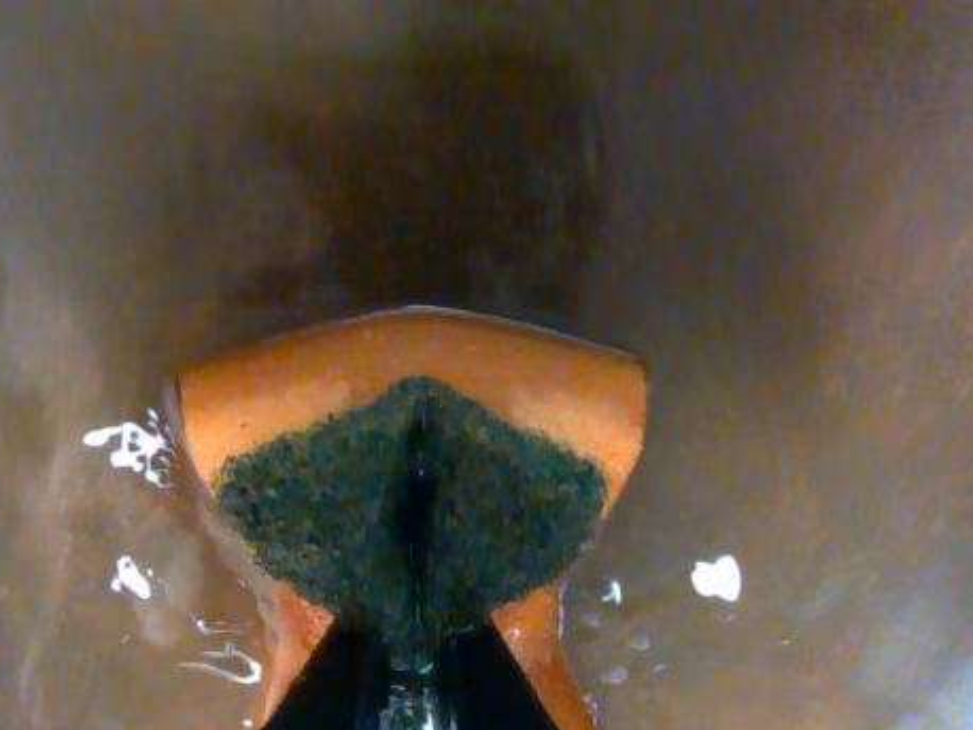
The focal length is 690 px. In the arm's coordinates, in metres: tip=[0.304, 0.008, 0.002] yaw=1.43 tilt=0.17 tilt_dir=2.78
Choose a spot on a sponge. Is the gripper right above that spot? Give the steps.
Sponge: pixel (413, 499)
Where the gripper would land: (403, 585)
Gap right in the picture: about 0.000 m
Gap up in the picture: about 0.026 m
Picture right, in the arm's axes = (cos(yaw), sin(yaw)) = (cos(1.43), sin(1.43)) = (0.140, 0.990)
Picture up, in the arm's axes = (-sin(yaw), cos(yaw)) = (-0.990, 0.140)
Move = gap right * picture right + gap up * picture up = 0.000 * (0.140, 0.990) + 0.026 * (-0.990, 0.140) = (-0.026, 0.004) m
Target = tip + move = (0.304, 0.008) + (-0.026, 0.004) = (0.278, 0.012) m
Distance to move = sqrt((-0.026)^2 + 0.004^2) = 0.026 m
Lined up (within 0.02 m)? 0.026 >= 0.02, so no
